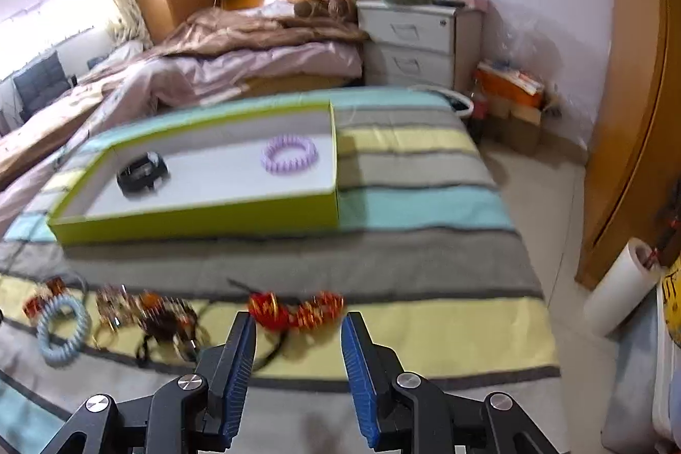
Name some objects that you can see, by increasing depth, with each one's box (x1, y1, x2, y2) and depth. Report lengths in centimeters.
light blue coil hair tie: [37, 293, 91, 366]; 16.6 cm
red beaded bracelet: [248, 291, 344, 332]; 16.8 cm
black wristband: [117, 152, 168, 194]; 27.7 cm
purple coil hair tie: [262, 135, 318, 174]; 29.2 cm
white drawer cabinet: [358, 0, 483, 92]; 84.7 cm
cardboard box: [487, 95, 542, 155]; 98.4 cm

